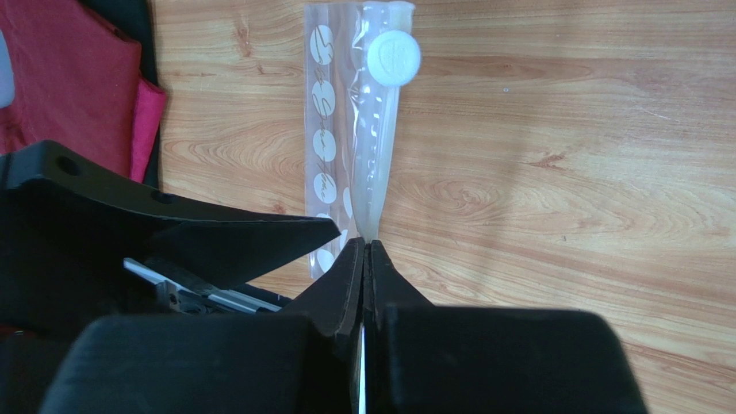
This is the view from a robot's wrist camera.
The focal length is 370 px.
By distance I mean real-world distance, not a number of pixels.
The point at (601, 164) lies at a distance from the point at (237, 95) of about 0.321 m.
In the real scene, the point at (176, 242) and the point at (539, 65) are separated by 0.243 m, point to point.
Depth-wise, the point at (324, 225) exceeds the point at (269, 347) by 0.149 m.
